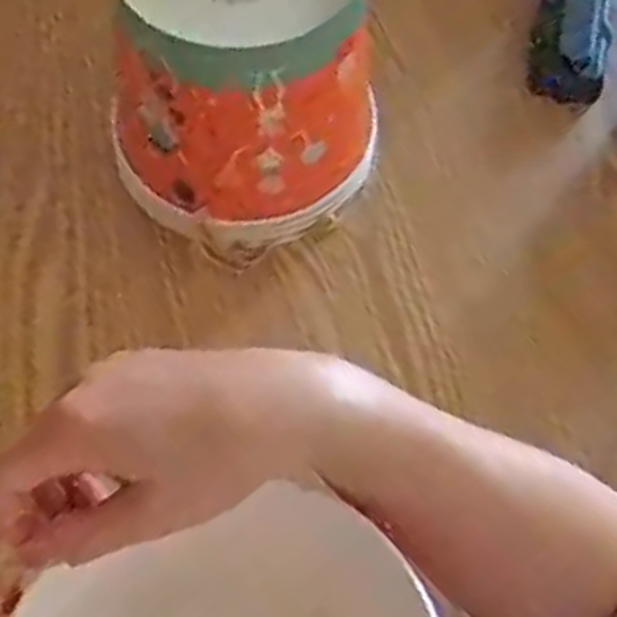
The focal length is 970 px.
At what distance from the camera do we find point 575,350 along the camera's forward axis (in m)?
0.567

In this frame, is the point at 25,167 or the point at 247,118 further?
the point at 25,167

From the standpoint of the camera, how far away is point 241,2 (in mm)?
487

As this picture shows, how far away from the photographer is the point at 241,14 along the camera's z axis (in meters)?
0.483

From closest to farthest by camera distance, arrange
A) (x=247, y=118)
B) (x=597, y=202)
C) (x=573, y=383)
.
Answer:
(x=247, y=118) < (x=573, y=383) < (x=597, y=202)

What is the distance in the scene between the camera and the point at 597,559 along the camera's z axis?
411 millimetres

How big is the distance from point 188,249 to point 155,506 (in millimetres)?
260

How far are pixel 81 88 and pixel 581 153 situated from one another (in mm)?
335

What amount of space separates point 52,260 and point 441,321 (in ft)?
0.772

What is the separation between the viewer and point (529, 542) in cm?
40.0

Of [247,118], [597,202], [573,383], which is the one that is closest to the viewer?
[247,118]

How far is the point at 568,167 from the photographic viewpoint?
0.626 m

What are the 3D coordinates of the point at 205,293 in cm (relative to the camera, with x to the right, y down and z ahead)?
(-6.1, -0.9, 57.6)

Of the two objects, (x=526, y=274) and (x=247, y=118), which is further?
(x=526, y=274)

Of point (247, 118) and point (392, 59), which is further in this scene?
point (392, 59)

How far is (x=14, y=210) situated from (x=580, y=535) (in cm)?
38.1

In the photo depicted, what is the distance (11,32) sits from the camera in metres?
0.662

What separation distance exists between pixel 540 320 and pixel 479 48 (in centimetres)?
20.7

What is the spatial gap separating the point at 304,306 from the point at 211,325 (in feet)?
0.183

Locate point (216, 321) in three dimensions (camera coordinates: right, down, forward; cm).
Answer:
(-5.4, 0.8, 57.1)

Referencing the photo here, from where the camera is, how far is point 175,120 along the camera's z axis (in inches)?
19.78

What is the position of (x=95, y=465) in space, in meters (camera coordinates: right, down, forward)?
(-0.073, 0.054, 0.337)

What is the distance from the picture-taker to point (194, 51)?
468mm
